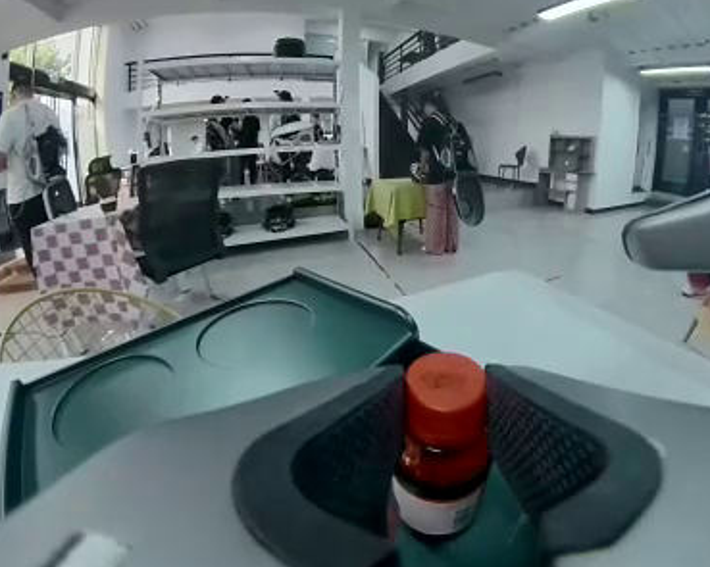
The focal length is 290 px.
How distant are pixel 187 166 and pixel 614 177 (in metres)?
6.007

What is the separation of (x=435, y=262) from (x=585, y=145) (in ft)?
12.695

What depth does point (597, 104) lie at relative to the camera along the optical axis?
3.064m

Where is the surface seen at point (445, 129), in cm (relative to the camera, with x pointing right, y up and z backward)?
(71.2, 130.1, -215.0)

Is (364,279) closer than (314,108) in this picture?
Yes

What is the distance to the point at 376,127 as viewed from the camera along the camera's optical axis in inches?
208.98

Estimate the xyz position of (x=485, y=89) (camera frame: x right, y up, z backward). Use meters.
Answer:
(2.615, 4.190, -4.916)

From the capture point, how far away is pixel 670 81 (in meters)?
2.596

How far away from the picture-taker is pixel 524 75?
13.217ft

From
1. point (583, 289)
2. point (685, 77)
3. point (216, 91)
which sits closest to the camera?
point (583, 289)

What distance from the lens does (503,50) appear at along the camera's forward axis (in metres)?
3.434

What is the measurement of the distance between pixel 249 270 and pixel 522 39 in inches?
186.59

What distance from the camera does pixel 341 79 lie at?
2.906 meters

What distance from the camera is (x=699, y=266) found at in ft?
0.226

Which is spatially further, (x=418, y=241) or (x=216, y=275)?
(x=418, y=241)

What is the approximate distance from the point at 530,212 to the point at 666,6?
365.4 centimetres

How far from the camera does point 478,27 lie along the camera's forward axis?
117.84 inches
